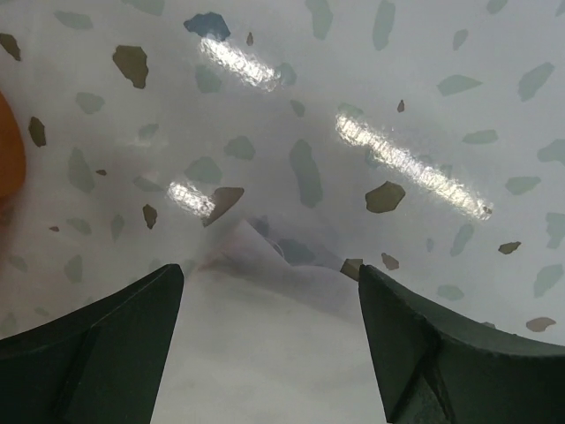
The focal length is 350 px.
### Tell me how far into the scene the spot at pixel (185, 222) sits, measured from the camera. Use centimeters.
17.2

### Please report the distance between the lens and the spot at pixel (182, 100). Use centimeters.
15.7

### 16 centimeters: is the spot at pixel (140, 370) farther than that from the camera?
no

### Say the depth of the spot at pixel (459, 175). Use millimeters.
159

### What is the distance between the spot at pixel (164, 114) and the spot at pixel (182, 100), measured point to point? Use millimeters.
11

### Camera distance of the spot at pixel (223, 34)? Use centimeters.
14.8

